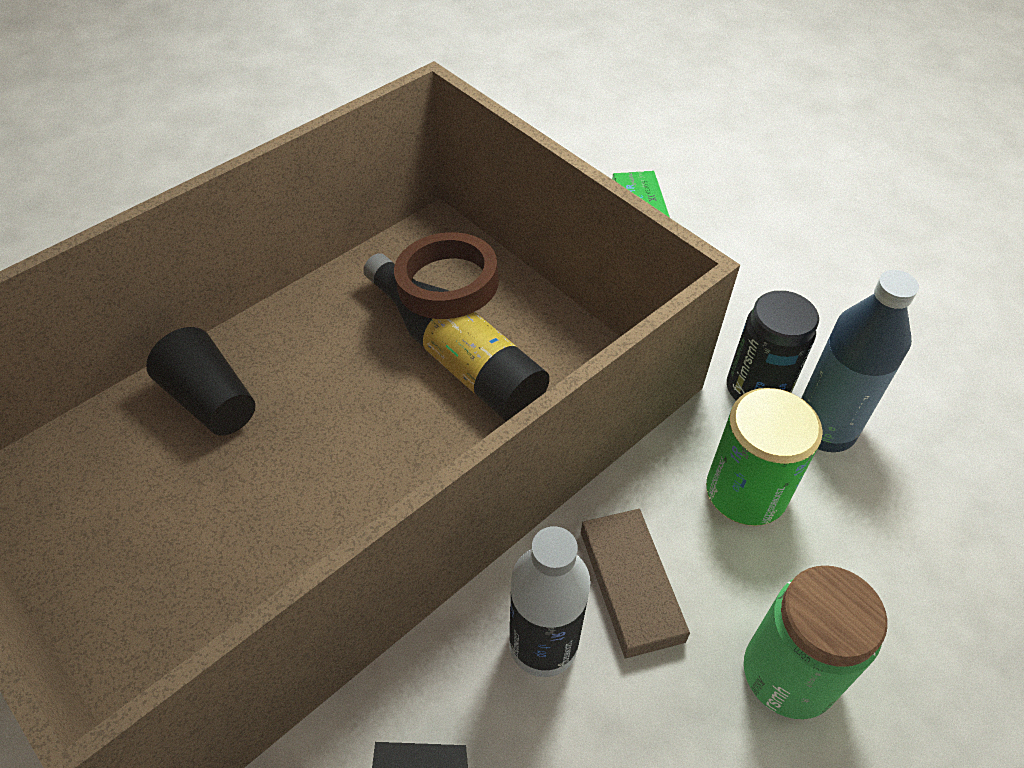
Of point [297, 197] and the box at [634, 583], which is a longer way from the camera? Point [297, 197]
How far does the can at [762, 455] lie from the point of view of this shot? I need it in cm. Approximately 69.2 centimeters
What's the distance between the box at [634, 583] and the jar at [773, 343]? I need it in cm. Approximately 24.4 centimeters
